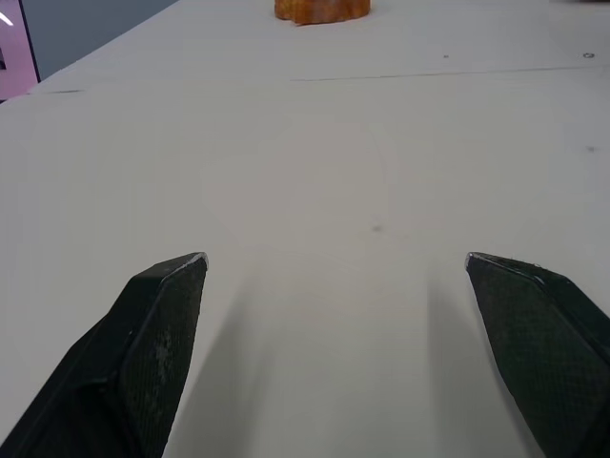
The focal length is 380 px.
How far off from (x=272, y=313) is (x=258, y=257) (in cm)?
2.6

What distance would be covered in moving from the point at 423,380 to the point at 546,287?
41 mm

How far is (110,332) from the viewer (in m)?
0.063

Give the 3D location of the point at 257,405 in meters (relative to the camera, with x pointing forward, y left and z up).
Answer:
(0.095, 0.012, -0.045)

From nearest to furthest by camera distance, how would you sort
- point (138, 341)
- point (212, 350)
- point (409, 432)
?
point (138, 341) < point (409, 432) < point (212, 350)

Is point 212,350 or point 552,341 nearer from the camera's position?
point 552,341

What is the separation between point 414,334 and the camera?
0.350 feet

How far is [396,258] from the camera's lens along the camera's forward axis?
12.9 centimetres

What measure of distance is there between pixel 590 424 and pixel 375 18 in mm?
393

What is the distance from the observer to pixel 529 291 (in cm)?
7.3

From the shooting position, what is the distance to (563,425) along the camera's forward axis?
65 mm

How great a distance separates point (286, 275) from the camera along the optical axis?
0.129 metres

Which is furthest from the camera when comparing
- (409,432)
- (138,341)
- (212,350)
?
(212,350)

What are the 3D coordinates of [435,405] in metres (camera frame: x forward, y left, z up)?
(0.091, -0.031, -0.043)

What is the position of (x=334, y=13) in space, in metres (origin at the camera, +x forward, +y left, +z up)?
(0.364, -0.028, 0.209)

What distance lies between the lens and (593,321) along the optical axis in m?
0.062

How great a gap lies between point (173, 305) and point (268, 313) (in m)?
0.045

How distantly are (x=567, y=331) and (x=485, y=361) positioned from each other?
0.040 metres

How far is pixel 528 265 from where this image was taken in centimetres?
7.8

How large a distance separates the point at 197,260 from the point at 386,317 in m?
0.057

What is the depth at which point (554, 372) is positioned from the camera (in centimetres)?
6.6

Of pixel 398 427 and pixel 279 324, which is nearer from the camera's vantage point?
pixel 398 427

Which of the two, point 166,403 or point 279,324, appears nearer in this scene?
point 166,403
